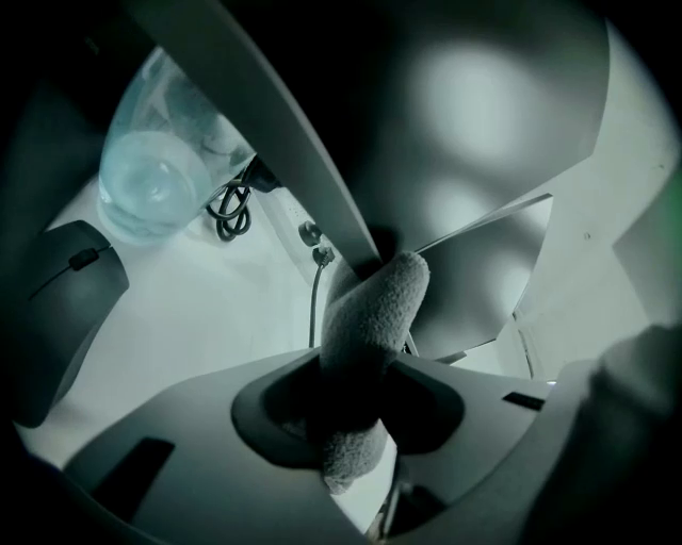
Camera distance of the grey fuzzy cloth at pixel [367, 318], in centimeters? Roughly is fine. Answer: The camera is 8 centimeters from the grey fuzzy cloth at pixel [367, 318].
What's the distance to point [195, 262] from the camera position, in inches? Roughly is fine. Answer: Estimated at 4 inches.
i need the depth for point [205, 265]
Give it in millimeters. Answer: Point [205, 265] sits about 120 millimeters away.
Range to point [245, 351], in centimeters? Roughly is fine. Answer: That's 12 centimeters.
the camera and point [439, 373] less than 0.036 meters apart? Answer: No
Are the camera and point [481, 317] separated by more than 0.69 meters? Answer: No
